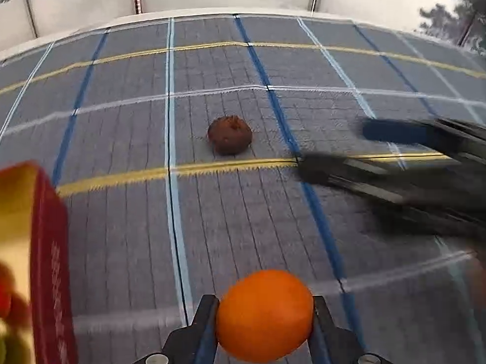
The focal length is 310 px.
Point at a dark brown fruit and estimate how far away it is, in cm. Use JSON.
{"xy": [228, 134], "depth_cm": 23.3}
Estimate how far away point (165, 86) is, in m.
0.290
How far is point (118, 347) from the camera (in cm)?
16.1
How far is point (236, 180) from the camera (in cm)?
23.4
